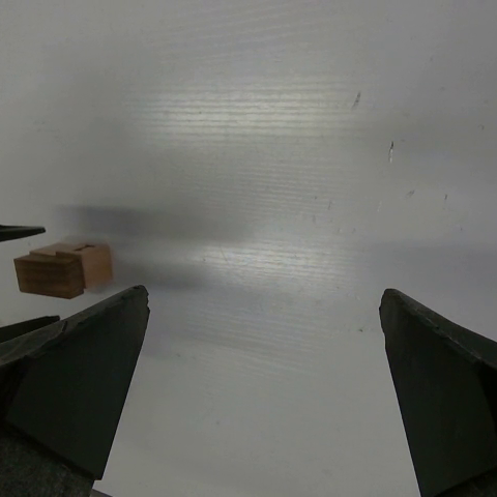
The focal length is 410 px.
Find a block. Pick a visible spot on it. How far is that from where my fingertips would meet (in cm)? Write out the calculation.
Where the fingertips would meet: at (263, 296), depth ≈ 14.9 cm
Block: at (42, 274), depth ≈ 32.5 cm
Ahead = object depth - fingertip depth = 32.5 - 14.9 = 17.6 cm
Right of the fingertips ≈ -18.3 cm
Down from the fingertips ≈ 0.4 cm
Distance = √(ahead² + right² + down²) = √(17.6² + (-18.3)² + 0.4²) = 25.4 cm
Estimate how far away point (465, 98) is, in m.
0.224
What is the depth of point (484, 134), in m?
0.225
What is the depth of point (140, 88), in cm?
29.9
